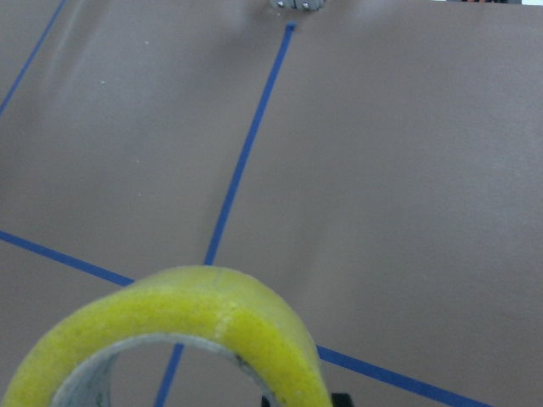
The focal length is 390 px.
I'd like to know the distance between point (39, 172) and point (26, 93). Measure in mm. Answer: 148 mm.
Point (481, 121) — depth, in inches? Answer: 15.1 in.
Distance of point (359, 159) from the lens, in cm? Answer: 40.2 cm.
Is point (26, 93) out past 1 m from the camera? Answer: No.
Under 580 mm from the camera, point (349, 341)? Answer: Yes.
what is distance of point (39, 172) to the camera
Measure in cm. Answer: 51.1 cm.
